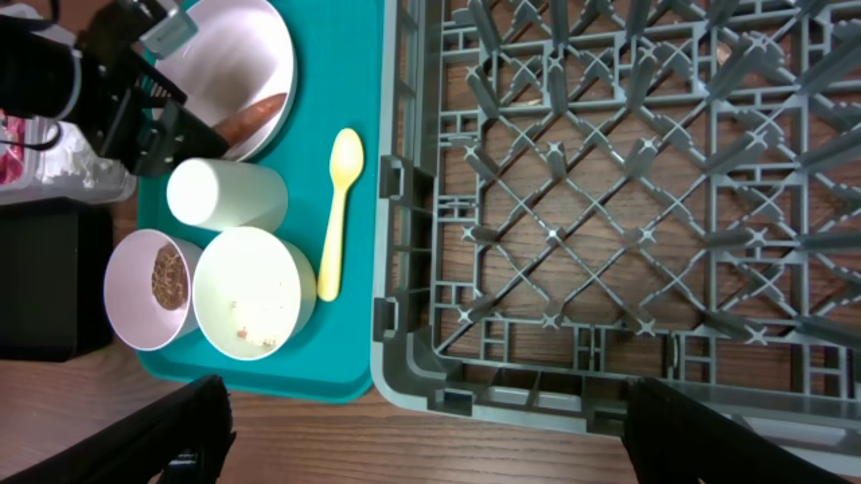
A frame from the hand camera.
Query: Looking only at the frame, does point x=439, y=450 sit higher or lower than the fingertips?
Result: lower
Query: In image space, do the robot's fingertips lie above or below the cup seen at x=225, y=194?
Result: below
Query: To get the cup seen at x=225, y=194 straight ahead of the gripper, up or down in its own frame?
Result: down
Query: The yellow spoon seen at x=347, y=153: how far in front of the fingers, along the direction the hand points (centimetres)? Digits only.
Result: 32.7
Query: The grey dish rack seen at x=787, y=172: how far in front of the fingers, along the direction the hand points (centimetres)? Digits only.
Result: 21.5
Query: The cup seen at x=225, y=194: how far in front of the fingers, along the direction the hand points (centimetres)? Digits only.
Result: 27.3
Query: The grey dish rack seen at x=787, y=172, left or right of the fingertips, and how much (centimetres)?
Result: 24.3 to the right
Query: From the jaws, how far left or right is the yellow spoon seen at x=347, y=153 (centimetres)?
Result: 7.5 to the left
